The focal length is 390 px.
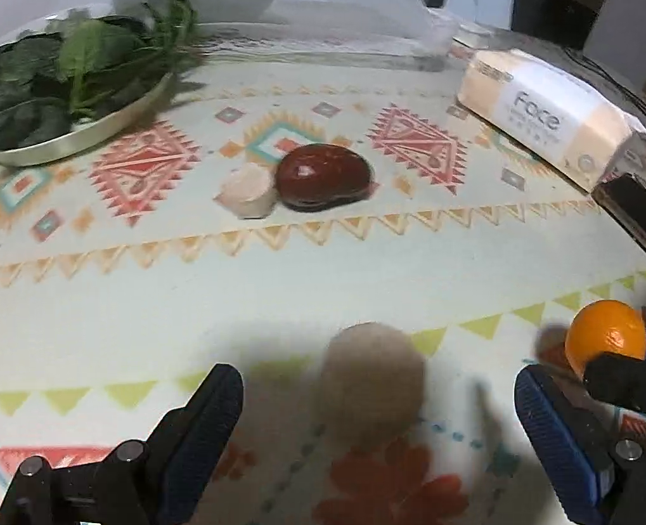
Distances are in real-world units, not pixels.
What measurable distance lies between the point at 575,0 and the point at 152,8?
4.927ft

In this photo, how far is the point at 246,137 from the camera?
239 mm

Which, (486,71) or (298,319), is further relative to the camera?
(486,71)

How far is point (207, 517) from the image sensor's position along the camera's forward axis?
106mm

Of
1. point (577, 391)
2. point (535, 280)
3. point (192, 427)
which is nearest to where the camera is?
point (192, 427)

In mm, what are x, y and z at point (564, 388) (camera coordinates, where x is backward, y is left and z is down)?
(-144, -107, 58)

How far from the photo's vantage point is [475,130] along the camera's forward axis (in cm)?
27.9

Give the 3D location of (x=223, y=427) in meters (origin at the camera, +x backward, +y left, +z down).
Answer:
(-0.097, 0.028, 0.044)

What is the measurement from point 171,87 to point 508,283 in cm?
28.4

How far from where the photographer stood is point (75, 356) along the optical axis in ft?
0.445

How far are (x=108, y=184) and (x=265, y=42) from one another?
0.673 ft

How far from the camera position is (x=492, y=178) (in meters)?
0.239

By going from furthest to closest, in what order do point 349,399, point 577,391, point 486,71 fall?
point 486,71 → point 577,391 → point 349,399

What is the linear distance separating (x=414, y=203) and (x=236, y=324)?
4.71 inches

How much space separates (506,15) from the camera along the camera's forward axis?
0.757 m

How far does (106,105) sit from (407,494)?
26.4 centimetres

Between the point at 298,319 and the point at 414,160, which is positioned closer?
the point at 298,319

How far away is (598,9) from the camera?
3.266 ft

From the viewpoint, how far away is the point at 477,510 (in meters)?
0.112

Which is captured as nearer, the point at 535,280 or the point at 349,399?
the point at 349,399

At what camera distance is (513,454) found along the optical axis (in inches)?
4.94

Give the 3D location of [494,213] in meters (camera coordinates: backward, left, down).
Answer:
(-0.215, -0.101, -0.029)

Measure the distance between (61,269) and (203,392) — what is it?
0.122 metres
